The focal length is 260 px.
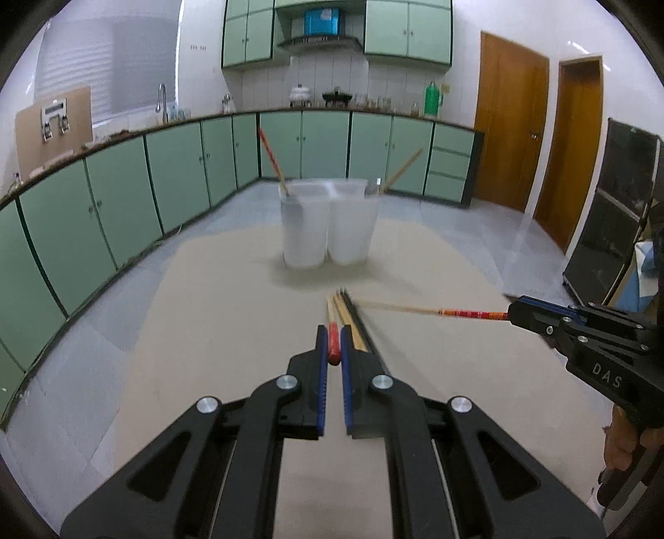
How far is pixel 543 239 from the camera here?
1.78 meters

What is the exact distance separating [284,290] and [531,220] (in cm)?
297.7

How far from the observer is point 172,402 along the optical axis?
0.659 ft

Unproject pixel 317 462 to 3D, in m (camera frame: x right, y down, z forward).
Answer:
(-0.013, 0.162, 0.173)

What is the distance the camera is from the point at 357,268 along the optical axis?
1.330 ft

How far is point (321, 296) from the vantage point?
1.143 feet

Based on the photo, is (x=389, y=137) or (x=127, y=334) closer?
(x=127, y=334)

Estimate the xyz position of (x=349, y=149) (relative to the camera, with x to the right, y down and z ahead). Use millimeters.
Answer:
(144, -1099, 2107)

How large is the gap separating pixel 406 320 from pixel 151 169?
1609 mm

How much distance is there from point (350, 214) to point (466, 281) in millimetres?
221

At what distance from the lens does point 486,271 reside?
4.299ft

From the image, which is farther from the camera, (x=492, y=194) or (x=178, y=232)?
(x=492, y=194)

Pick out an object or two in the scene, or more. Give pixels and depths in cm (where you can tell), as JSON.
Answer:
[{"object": "beige table", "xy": [233, 315], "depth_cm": 30.9}, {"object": "red-handled chopstick", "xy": [332, 344]}]

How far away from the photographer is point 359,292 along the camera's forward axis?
358 mm

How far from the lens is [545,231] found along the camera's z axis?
1958mm

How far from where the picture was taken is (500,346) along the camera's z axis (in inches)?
10.74

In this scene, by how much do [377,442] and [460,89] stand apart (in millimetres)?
2918

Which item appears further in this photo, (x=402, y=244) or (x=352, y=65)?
(x=352, y=65)
